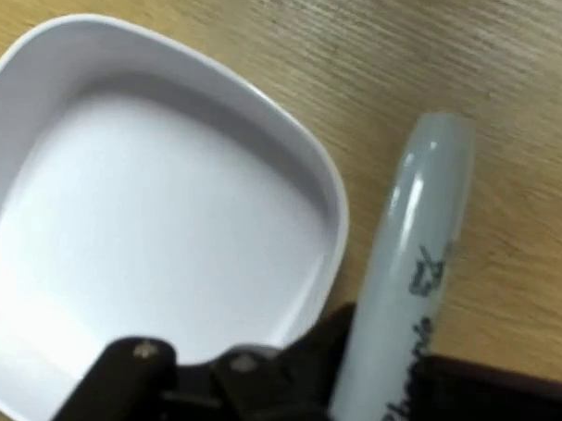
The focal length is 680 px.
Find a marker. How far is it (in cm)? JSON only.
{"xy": [418, 203], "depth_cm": 14.1}
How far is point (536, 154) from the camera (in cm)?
31.3
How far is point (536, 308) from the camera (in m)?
0.32
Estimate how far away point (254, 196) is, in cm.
32.7
